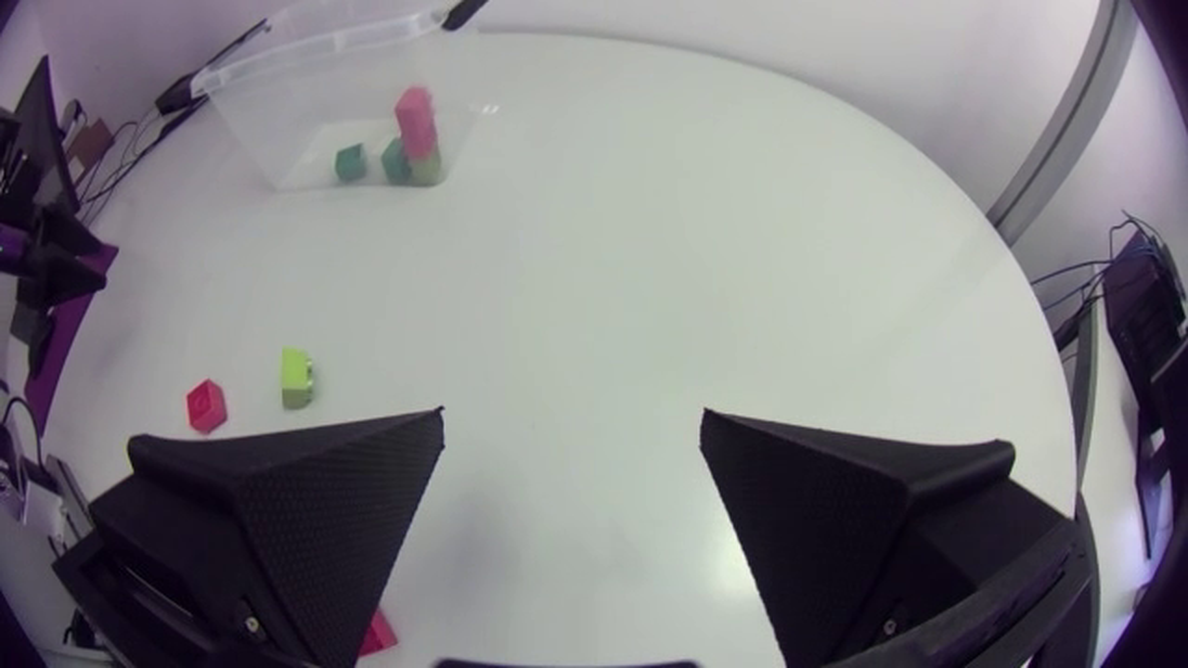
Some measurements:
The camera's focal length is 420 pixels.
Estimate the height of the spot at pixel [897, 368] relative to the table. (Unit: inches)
0.0 inches.

